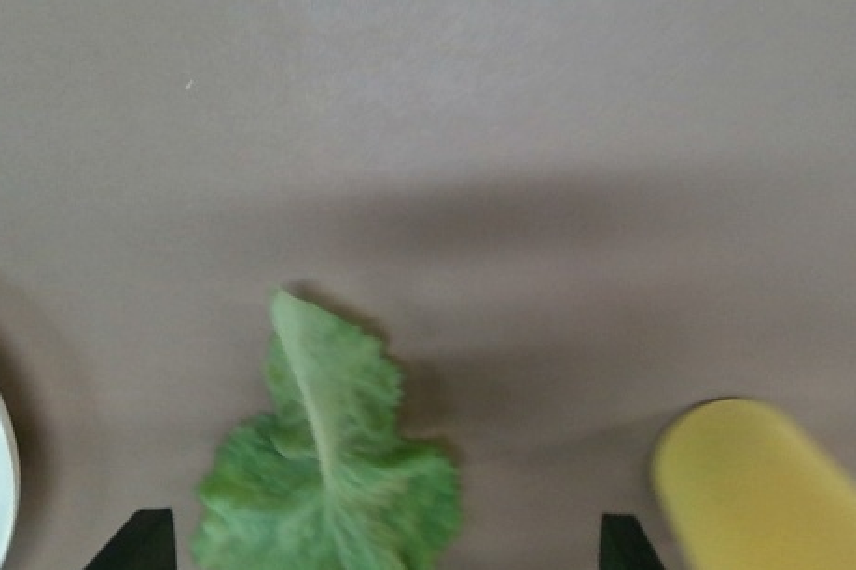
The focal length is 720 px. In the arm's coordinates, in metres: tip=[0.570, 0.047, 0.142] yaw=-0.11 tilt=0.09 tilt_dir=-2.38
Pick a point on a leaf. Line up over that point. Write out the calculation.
Leaf: at (332, 513)
Where the gripper would land: (433, 343)
Gap right in the image: about -0.043 m
Gap up in the image: about -0.072 m
Image right, in the arm's axes = (cos(yaw), sin(yaw)) = (cos(-0.11), sin(-0.11)) = (0.994, -0.110)
Image up, in the arm's axes = (-sin(yaw), cos(yaw)) = (0.110, 0.994)
Move = gap right * image right + gap up * image up = -0.043 * (0.994, -0.110) + (-0.072) * (0.110, 0.994) = (-0.051, -0.067) m
New position = tip + move = (0.570, 0.047) + (-0.051, -0.067) = (0.519, -0.020) m
Length of the move = sqrt((-0.051)^2 + (-0.067)^2) = 0.084 m
Lined up already (within 0.02 m)? 0.084 >= 0.02, so no
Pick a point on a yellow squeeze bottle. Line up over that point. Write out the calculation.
Yellow squeeze bottle: at (784, 541)
Where the gripper would land: (433, 343)
Gap right in the image: about 0.112 m
Gap up in the image: about -0.034 m
Image right, in the arm's axes = (cos(yaw), sin(yaw)) = (cos(-0.11), sin(-0.11)) = (0.994, -0.110)
Image up, in the arm's axes = (-sin(yaw), cos(yaw)) = (0.110, 0.994)
Move = gap right * image right + gap up * image up = 0.112 * (0.994, -0.110) + (-0.034) * (0.110, 0.994) = (0.108, -0.046) m
New position = tip + move = (0.570, 0.047) + (0.108, -0.046) = (0.678, 0.001) m
Length of the move = sqrt(0.108^2 + (-0.046)^2) = 0.117 m
Lined up already (within 0.02 m)? 0.117 >= 0.02, so no
